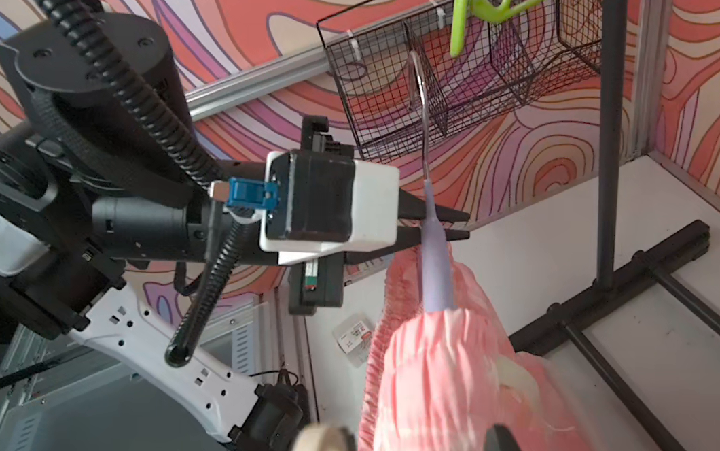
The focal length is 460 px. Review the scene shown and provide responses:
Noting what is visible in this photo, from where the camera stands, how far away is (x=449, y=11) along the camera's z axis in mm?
612

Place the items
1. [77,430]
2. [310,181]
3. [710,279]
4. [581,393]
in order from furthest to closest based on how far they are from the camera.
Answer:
[77,430], [710,279], [581,393], [310,181]

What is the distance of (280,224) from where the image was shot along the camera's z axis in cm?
16.9

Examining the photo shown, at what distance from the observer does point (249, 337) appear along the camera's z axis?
0.83 m

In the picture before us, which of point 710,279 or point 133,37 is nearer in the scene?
point 133,37

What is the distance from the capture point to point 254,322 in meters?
0.85

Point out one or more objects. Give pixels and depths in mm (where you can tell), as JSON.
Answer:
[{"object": "blue connector", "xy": [250, 196], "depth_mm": 175}, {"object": "pink shorts", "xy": [437, 373]}]

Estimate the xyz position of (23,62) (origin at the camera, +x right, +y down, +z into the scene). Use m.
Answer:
(-0.139, -0.064, 0.207)

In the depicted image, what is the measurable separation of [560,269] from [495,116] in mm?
261

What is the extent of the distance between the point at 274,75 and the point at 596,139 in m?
0.62

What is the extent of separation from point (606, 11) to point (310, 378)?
1.995 ft

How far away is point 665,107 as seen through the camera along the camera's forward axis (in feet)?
2.50

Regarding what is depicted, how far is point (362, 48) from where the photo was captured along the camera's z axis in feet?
2.06

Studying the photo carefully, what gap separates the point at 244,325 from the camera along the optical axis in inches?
33.36

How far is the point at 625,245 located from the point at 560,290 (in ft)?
0.46

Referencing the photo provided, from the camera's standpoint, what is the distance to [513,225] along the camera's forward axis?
31.65 inches

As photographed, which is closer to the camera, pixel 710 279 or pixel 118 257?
pixel 118 257

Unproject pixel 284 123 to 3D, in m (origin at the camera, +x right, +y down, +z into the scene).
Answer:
(-0.109, -0.145, 0.700)
